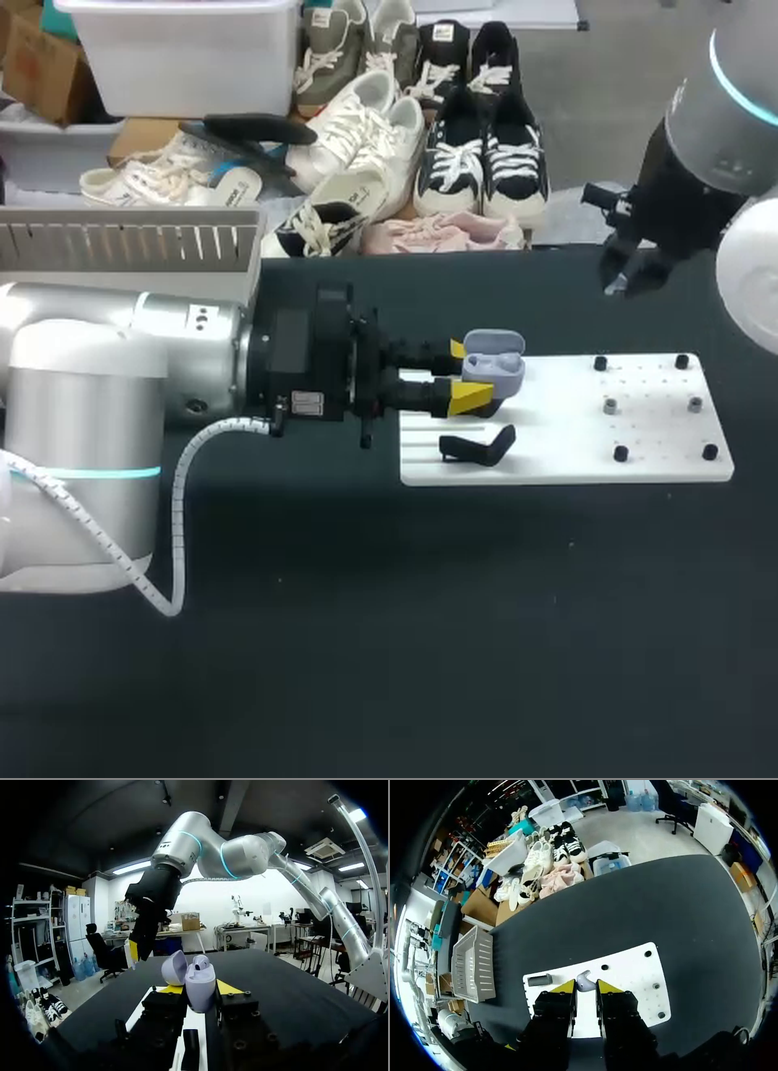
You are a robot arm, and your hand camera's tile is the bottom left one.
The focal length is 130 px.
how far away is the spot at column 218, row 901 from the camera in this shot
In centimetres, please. Estimated at 305.0 centimetres.
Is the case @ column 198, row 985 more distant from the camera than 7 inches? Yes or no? no
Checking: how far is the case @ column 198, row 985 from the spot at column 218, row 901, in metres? ~3.092 metres
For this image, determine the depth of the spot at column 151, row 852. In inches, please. About 100.1 inches.
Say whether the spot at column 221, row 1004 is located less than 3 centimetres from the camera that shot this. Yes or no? no
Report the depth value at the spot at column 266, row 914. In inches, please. Looks like 106.6 inches.
